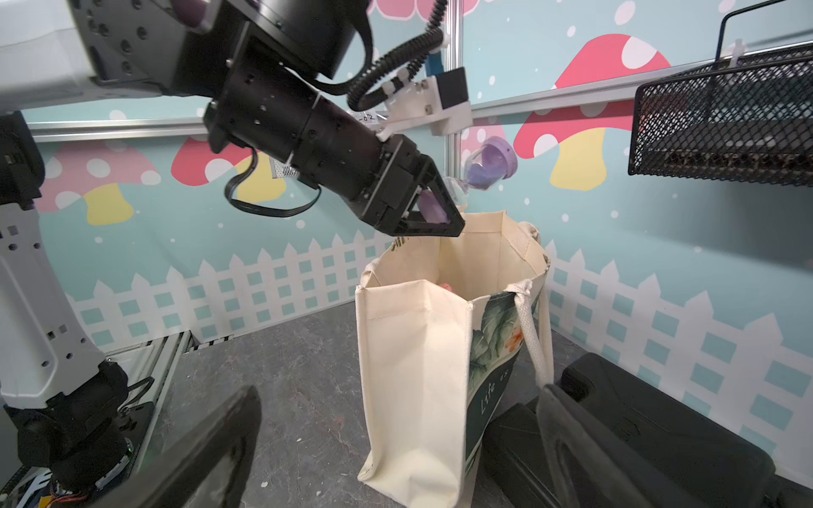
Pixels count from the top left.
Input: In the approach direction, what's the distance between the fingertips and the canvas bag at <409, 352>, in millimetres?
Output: 147 millimetres
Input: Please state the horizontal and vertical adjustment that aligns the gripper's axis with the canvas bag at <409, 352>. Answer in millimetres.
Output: 7 millimetres to the right; 126 millimetres down
